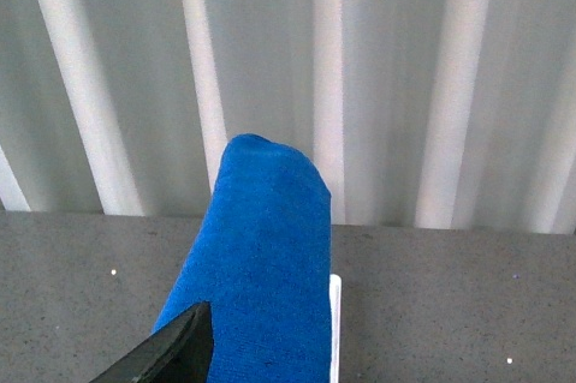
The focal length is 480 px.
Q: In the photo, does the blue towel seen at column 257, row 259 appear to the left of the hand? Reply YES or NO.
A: YES
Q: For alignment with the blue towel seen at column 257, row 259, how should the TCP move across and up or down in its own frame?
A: Move the gripper 2.9 in left and 4.2 in down.
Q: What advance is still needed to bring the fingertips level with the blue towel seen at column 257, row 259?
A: Around 7.1 in forward.
